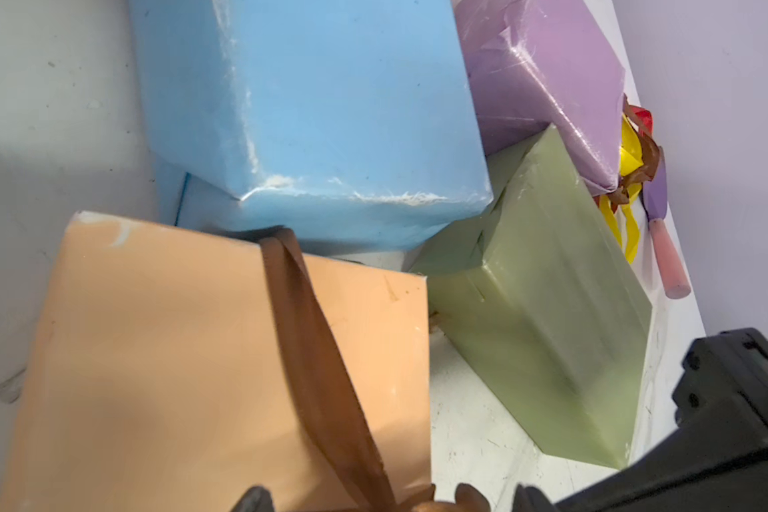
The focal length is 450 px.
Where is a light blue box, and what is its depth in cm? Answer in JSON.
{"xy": [312, 123], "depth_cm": 15.5}
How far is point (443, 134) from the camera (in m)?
0.20
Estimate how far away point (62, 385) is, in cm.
10.9
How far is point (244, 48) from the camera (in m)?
0.14
